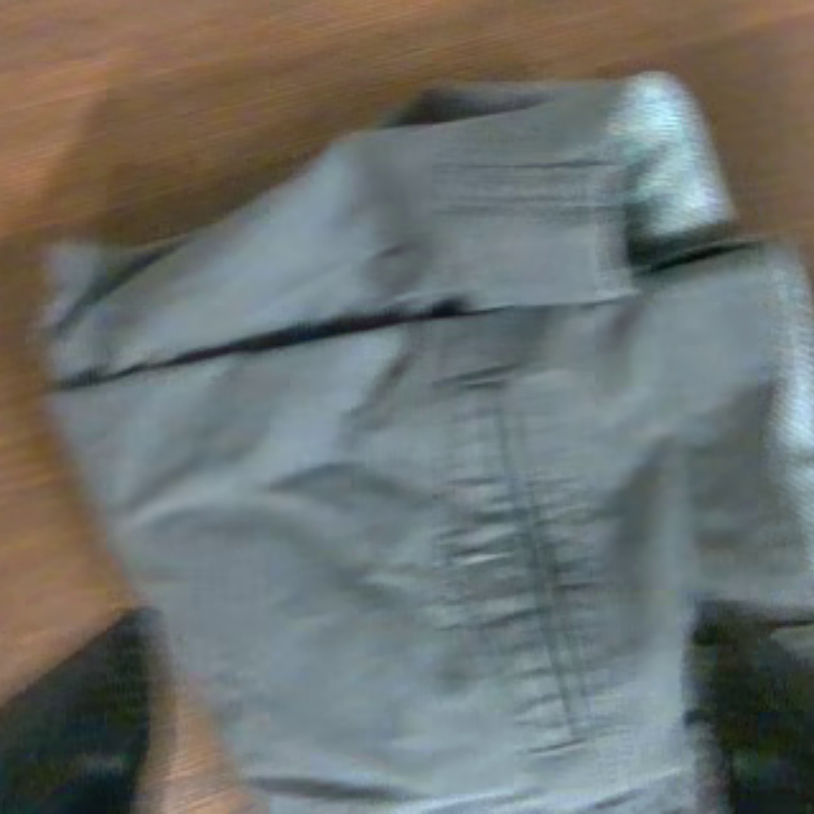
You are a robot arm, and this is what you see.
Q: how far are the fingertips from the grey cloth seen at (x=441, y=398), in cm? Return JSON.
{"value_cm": 21.0}
